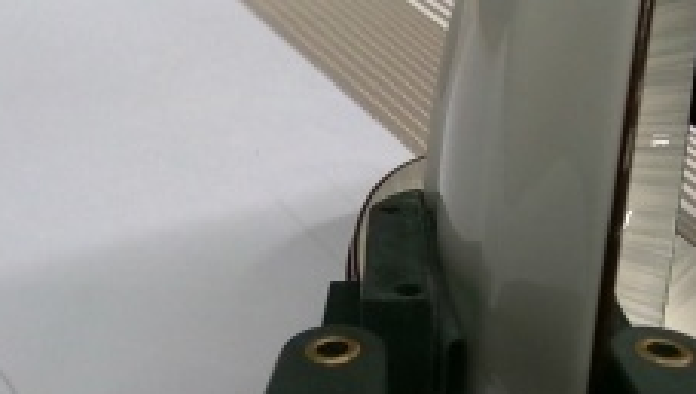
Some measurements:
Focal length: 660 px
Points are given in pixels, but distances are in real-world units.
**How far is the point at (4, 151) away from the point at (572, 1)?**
232mm

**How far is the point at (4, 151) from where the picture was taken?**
245mm

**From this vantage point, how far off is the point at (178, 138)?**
283mm

